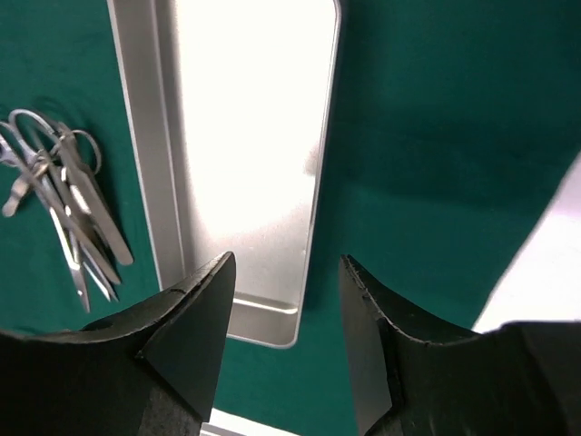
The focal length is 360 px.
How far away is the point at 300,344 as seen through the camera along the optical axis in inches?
10.51

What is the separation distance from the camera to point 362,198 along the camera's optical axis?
18.8 centimetres

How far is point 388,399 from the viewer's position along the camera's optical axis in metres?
0.063

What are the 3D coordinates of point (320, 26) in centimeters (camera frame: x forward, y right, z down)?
(14.8, 0.9, -7.9)

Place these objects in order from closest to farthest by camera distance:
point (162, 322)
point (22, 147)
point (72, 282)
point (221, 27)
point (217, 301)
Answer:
point (162, 322) → point (217, 301) → point (221, 27) → point (22, 147) → point (72, 282)

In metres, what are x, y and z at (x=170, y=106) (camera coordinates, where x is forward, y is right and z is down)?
(0.183, -0.066, -0.056)

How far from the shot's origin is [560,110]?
0.480 ft

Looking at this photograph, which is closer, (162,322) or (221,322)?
(162,322)

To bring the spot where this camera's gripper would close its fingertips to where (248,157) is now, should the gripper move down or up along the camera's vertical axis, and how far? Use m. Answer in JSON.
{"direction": "up", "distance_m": 0.049}

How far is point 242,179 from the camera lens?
0.649ft

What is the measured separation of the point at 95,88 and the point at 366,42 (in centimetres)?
14.0

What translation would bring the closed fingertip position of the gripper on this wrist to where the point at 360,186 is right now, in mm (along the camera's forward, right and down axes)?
(35, 38, -34)

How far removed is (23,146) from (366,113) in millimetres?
202

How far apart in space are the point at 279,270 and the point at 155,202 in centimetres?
8.5

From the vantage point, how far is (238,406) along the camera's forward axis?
340 mm

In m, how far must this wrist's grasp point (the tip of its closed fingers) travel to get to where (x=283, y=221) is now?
0.060

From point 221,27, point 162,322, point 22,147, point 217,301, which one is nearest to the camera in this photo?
point 162,322

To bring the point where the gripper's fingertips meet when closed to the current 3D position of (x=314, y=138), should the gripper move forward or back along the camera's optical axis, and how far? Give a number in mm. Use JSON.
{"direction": "forward", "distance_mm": 27}

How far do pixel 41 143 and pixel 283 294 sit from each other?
0.175 meters

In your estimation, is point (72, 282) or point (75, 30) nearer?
point (75, 30)

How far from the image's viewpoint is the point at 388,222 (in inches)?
7.59

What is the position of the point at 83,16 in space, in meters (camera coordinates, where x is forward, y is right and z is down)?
(0.167, -0.101, -0.094)

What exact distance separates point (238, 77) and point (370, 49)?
2.43 inches

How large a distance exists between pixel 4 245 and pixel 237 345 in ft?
0.653

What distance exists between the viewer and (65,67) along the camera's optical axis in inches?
7.21

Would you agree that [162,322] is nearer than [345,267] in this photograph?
Yes

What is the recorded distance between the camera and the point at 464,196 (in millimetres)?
175
